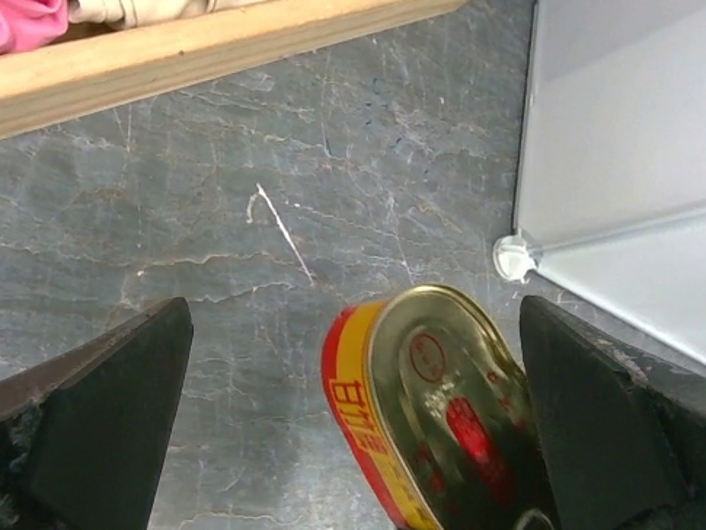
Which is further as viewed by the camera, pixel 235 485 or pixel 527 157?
pixel 527 157

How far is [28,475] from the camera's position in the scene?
0.082 metres

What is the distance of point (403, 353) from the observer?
216 millimetres

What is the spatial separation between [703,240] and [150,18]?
35.3 centimetres

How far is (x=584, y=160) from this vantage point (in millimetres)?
429

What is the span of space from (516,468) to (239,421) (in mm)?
146

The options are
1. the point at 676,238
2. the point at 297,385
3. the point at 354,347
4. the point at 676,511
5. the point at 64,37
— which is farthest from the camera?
the point at 676,238

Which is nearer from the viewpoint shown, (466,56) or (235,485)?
(235,485)

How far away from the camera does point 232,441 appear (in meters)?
0.302

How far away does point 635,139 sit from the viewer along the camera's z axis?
397mm

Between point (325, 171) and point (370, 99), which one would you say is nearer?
point (325, 171)

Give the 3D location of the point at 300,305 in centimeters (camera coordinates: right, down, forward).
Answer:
(-3.1, 2.3, 34.0)

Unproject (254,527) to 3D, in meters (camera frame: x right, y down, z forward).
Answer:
(-0.051, 0.136, 0.301)

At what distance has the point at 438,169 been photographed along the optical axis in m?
0.431

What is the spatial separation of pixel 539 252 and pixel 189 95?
0.279 meters

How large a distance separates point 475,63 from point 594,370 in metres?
0.433

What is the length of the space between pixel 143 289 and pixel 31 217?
61 millimetres

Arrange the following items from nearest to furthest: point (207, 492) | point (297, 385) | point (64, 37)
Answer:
point (64, 37) < point (207, 492) < point (297, 385)

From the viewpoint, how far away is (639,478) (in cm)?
8.2

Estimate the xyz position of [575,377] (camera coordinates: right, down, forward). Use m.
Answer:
(0.042, 0.021, 0.107)

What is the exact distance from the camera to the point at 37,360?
0.838 feet

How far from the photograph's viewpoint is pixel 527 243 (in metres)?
0.447

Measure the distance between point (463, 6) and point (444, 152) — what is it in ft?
0.487
